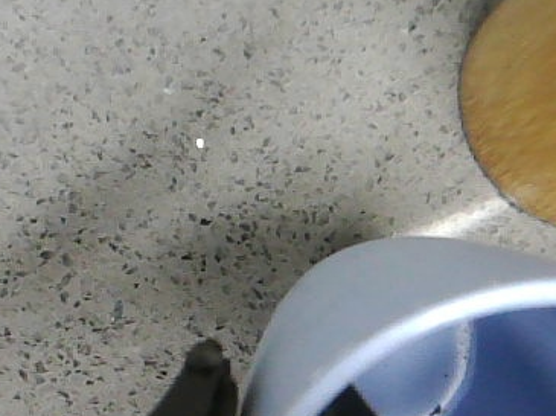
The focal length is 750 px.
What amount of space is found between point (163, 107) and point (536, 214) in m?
0.113

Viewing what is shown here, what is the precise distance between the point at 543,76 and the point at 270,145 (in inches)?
3.13

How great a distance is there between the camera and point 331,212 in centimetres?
22.0

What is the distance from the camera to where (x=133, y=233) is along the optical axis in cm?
21.3

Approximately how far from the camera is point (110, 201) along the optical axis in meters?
0.214

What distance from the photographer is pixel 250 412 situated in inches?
4.33

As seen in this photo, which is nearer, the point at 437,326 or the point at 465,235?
the point at 437,326

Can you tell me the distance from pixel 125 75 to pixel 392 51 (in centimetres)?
8.1

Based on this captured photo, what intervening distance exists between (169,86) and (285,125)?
0.036m

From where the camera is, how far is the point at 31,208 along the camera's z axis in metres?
0.211

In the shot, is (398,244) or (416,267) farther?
(398,244)

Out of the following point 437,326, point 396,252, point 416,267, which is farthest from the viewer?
point 396,252

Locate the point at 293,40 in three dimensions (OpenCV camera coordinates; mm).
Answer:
(5, -51, 228)

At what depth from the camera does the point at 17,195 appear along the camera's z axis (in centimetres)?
21.1

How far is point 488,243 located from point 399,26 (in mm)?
71

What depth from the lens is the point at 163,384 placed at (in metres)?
0.206

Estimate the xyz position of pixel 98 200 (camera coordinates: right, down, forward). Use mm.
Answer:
(-51, -2, 213)

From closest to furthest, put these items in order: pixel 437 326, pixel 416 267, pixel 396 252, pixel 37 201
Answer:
pixel 437 326, pixel 416 267, pixel 396 252, pixel 37 201

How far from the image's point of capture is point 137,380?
20.6 cm

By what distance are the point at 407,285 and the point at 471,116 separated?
0.117m

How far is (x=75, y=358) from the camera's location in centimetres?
20.5

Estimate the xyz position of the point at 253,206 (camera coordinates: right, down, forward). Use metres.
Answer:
(-0.007, 0.000, 0.218)
